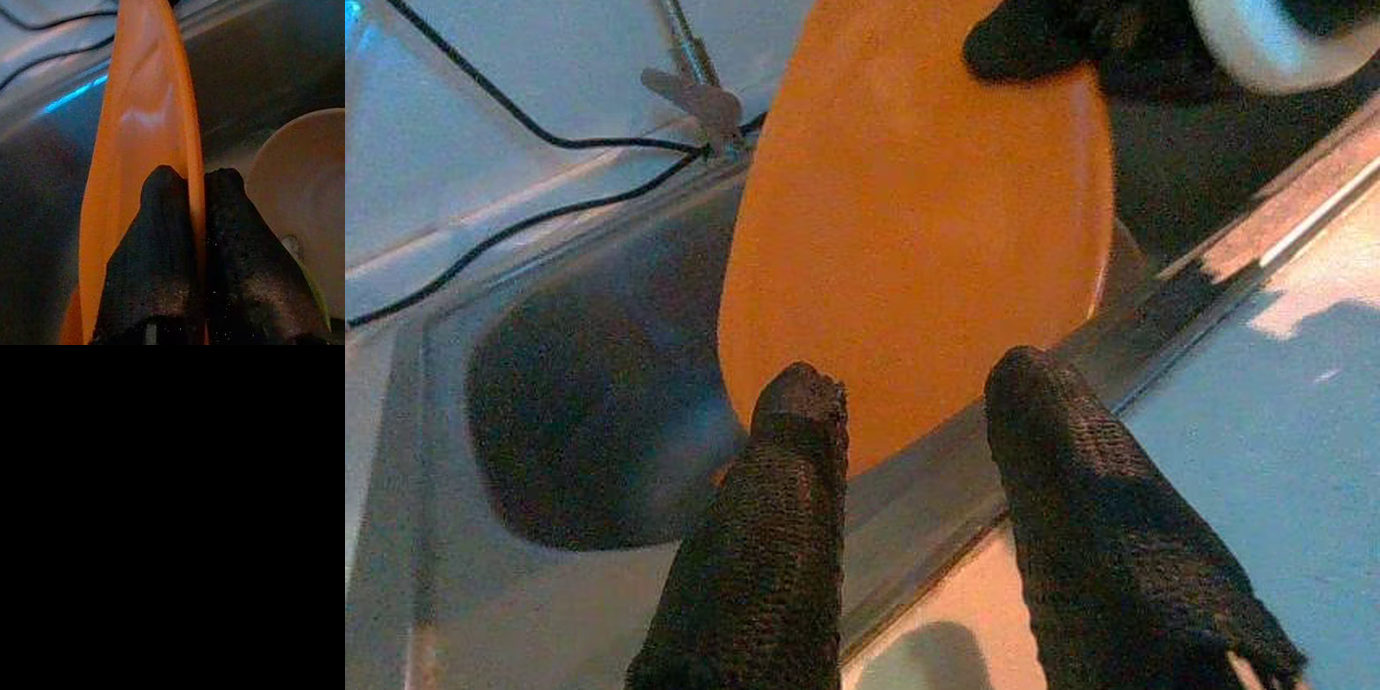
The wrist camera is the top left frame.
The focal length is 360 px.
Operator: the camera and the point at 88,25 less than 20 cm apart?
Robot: No.
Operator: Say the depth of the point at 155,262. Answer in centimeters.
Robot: About 6.3 cm.
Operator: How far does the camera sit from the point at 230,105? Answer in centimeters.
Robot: About 40.0 cm.
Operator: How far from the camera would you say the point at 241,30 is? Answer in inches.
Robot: About 13.7 in.
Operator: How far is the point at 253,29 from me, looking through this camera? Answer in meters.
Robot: About 0.348 m.
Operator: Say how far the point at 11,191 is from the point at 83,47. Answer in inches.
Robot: About 7.4 in.
